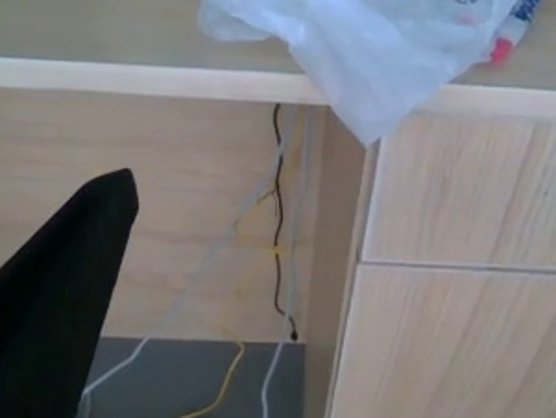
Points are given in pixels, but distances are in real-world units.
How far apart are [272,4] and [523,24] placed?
0.590 feet

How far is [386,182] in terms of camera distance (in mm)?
369

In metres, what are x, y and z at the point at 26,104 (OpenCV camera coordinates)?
(-0.363, -0.152, 0.911)

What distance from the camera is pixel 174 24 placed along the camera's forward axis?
36.7 cm

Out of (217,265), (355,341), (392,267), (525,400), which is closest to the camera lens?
(392,267)

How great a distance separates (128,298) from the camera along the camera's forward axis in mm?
1205

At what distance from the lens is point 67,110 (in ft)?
2.990

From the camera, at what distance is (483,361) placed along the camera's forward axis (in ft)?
1.638

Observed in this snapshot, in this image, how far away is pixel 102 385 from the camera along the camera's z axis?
121.2 cm

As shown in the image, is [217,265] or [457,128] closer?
[457,128]

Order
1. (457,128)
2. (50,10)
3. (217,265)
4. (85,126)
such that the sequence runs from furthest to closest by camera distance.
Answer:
1. (217,265)
2. (85,126)
3. (50,10)
4. (457,128)

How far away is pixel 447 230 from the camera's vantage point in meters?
0.395

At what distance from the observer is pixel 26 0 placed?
0.386m

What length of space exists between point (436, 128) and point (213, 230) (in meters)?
0.750

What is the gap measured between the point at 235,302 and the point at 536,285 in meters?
0.817

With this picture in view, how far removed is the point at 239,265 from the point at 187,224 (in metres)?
0.130

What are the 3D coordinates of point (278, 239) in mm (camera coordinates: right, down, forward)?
(3, 53, 1049)

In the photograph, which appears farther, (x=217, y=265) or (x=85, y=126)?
(x=217, y=265)

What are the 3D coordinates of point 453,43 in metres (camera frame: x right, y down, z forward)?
(0.088, -0.083, 0.296)

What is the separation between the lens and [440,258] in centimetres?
41.4

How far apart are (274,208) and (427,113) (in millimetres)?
679

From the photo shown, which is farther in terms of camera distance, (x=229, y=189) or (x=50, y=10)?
(x=229, y=189)

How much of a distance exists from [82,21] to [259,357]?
3.138 feet
